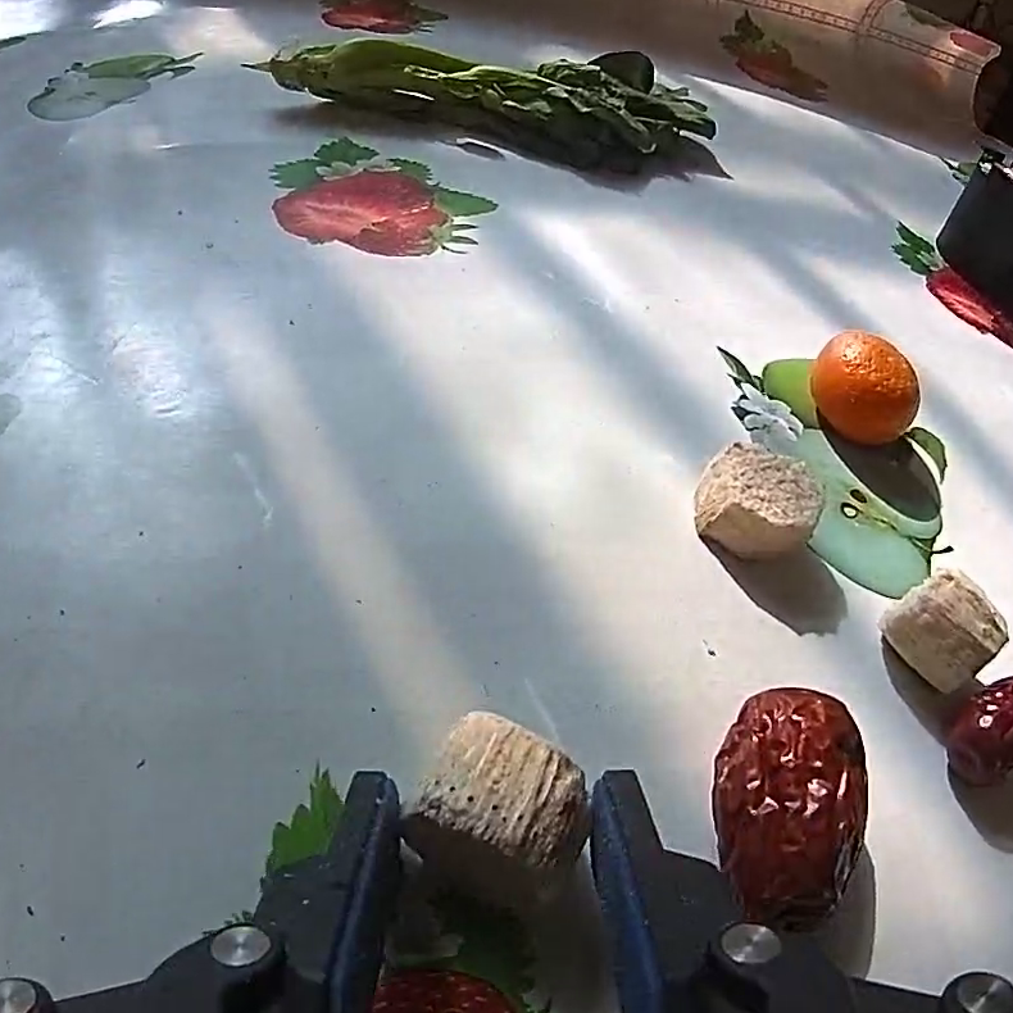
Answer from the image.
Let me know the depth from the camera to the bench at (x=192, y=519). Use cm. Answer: 15.7
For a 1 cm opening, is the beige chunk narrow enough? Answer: No
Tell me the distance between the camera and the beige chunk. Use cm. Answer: 10.9
